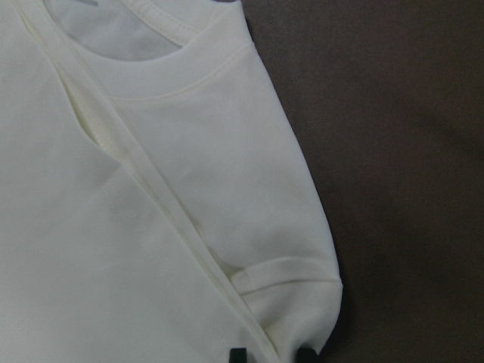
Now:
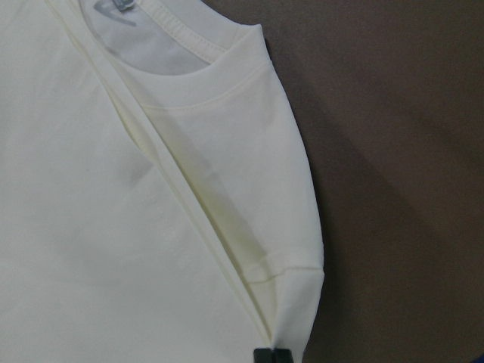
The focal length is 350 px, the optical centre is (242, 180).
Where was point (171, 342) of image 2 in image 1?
out of view
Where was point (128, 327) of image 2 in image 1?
out of view
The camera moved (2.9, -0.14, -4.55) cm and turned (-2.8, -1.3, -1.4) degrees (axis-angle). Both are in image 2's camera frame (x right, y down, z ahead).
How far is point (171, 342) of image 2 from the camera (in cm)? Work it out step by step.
Match in image 1: out of view, so can't triangulate
Estimated depth ≈ 21.9 cm
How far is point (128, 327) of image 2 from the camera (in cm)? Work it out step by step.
Match in image 1: out of view, so can't triangulate
Estimated depth ≈ 23.2 cm
